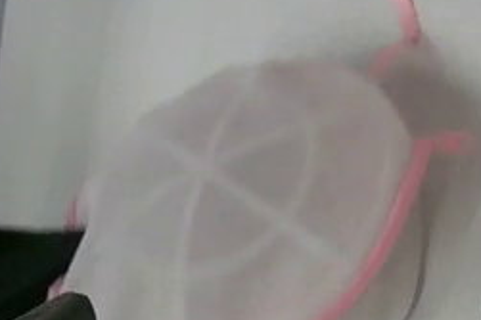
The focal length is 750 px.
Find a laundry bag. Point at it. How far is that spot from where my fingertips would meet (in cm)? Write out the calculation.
Where the fingertips would meet: at (287, 309), depth ≈ 14.9 cm
Laundry bag: at (250, 259), depth ≈ 27.4 cm
Forward = object depth − fingertip depth = 27.4 − 14.9 = 12.5 cm
Right of the fingertips ≈ -1.7 cm
Down from the fingertips ≈ -0.1 cm
Total distance = √(forward² + right² + down²) = √(12.5² + (-1.7)² + (-0.1)²) = 12.6 cm
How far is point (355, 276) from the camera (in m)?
0.258
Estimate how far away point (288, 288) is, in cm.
26.5
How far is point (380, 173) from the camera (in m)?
0.269
